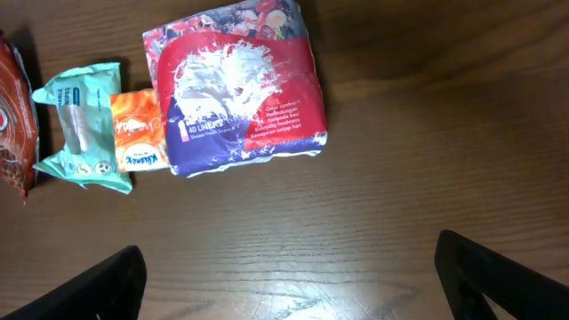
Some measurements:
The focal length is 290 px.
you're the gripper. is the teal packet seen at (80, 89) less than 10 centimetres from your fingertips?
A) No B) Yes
A
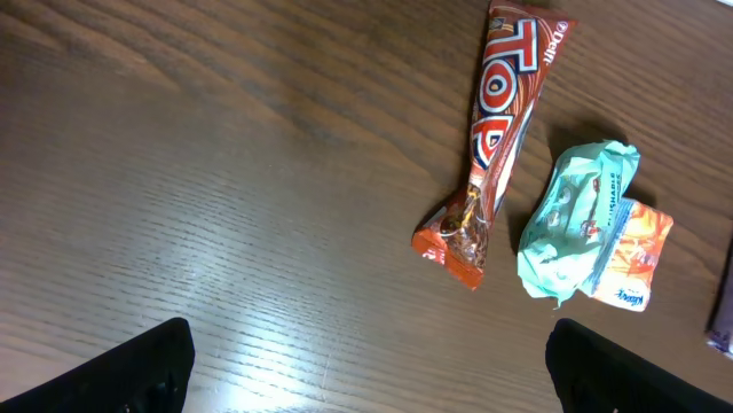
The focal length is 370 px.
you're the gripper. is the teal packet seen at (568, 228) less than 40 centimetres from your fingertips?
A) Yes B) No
A
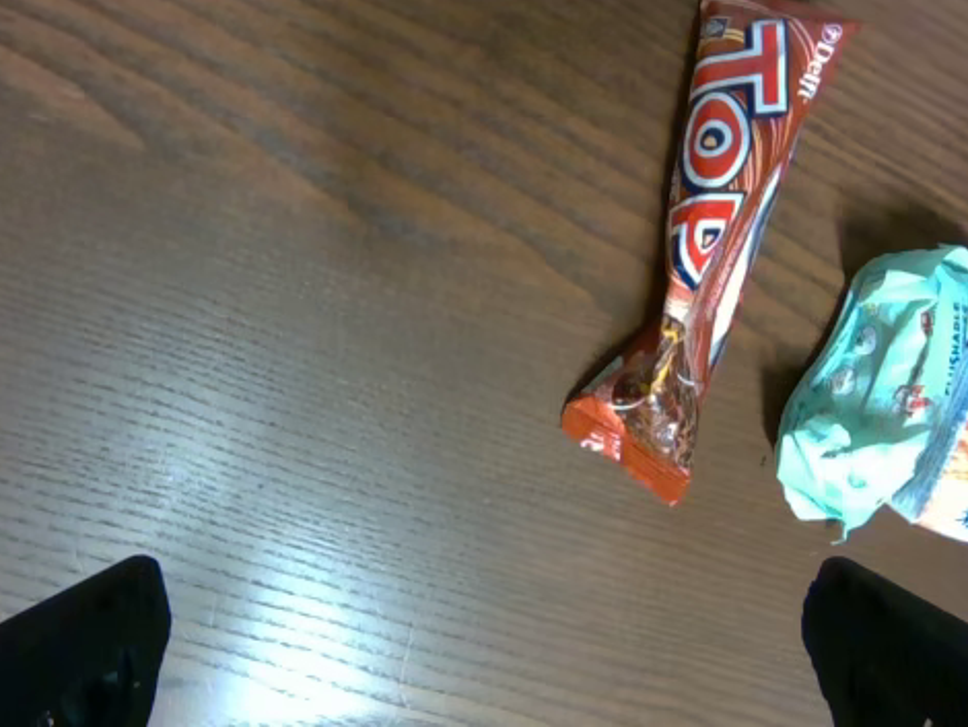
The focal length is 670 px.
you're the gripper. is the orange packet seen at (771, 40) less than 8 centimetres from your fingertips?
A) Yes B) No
B
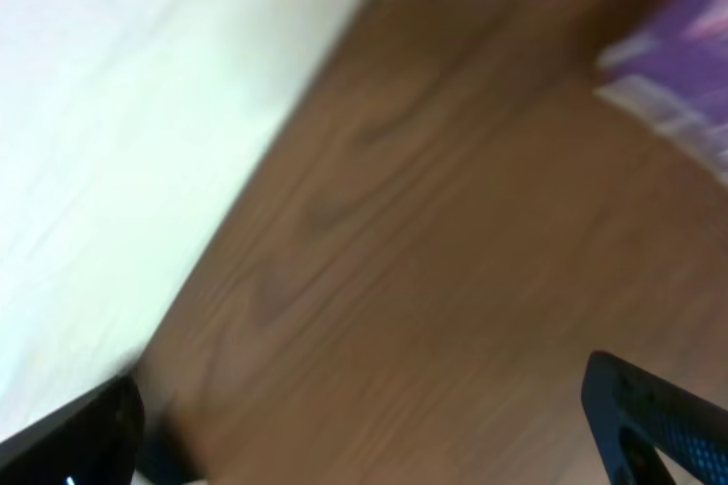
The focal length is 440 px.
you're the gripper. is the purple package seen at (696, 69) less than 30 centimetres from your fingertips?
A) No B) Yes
B
